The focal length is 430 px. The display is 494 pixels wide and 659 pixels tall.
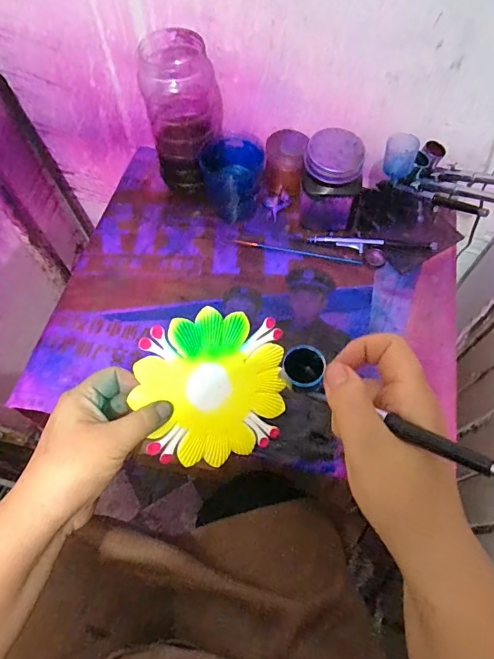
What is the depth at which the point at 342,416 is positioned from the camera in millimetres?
228

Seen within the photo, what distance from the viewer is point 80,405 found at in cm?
29.7

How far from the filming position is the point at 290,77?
474 mm

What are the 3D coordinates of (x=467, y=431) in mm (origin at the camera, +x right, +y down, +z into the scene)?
(304, 141, 593)

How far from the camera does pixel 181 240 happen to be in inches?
20.91

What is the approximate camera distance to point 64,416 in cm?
29.0

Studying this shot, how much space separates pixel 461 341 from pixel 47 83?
2.244 feet

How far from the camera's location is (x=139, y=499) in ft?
2.86

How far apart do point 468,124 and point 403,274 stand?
7.04 inches

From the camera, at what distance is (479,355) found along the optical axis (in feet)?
1.98

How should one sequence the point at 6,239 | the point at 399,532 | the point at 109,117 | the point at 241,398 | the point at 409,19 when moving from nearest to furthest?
the point at 399,532 < the point at 241,398 < the point at 409,19 < the point at 109,117 < the point at 6,239

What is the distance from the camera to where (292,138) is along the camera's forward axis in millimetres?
510

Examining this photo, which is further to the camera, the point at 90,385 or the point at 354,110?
the point at 354,110

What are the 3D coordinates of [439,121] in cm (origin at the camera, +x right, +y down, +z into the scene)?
(21.7, -23.5, 48.5)

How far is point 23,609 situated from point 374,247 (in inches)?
18.37

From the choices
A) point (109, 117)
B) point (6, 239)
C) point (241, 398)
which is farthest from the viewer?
point (6, 239)

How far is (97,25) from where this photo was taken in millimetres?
469

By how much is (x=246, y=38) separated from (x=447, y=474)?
453 millimetres

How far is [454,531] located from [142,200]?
0.50m

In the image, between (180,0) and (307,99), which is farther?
(307,99)

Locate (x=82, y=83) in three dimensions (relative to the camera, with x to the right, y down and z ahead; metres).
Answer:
(-0.206, -0.308, 0.538)

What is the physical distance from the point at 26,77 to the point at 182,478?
2.378ft

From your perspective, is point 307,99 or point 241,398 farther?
point 307,99
